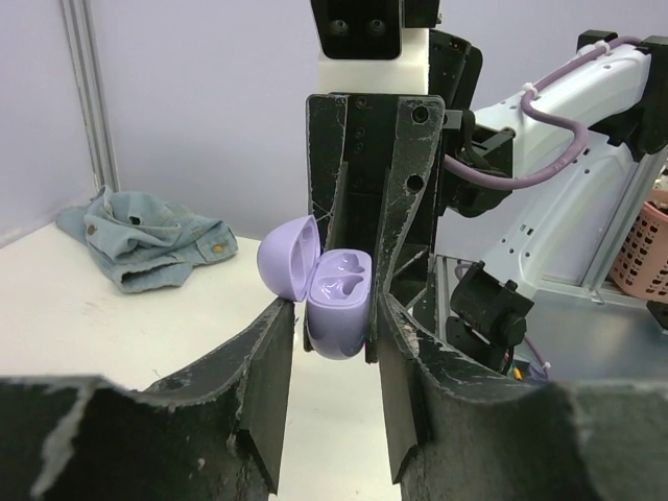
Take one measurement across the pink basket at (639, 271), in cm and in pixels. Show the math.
True size ≈ 15.7 cm
Opposite edges: (639, 214), (639, 297)
Apparent size = 297 - 214 = 83 px
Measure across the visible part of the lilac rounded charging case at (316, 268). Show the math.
True size ≈ 4.7 cm
Opposite edges: (282, 224), (364, 331)
Apparent size = √((364 - 282)² + (331 - 224)²) = 135 px
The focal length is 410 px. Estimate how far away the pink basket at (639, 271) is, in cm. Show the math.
Distance from the camera = focal length × true size / apparent size = 410 × 15.7 / 83 = 77.6 cm
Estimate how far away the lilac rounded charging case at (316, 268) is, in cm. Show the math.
Distance from the camera = focal length × true size / apparent size = 410 × 4.7 / 135 = 14.3 cm
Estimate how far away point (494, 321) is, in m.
0.464
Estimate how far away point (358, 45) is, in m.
0.196
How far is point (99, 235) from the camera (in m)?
0.665
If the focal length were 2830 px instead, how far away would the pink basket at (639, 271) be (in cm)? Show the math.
Distance from the camera = focal length × true size / apparent size = 2830 × 15.7 / 83 = 535.3 cm
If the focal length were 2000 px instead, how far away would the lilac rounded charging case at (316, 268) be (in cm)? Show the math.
Distance from the camera = focal length × true size / apparent size = 2000 × 4.7 / 135 = 69.6 cm
